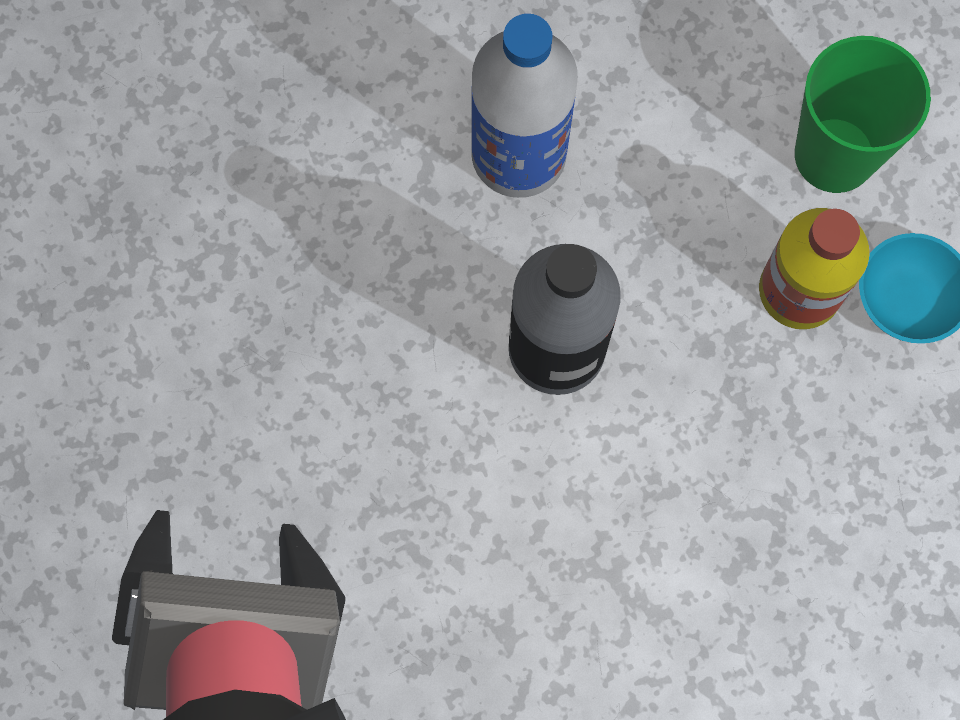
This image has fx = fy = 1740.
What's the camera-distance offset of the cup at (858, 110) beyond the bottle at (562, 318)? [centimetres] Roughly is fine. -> 17 cm.
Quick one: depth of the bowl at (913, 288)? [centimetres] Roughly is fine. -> 121 cm.
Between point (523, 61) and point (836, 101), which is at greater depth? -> Point (836, 101).
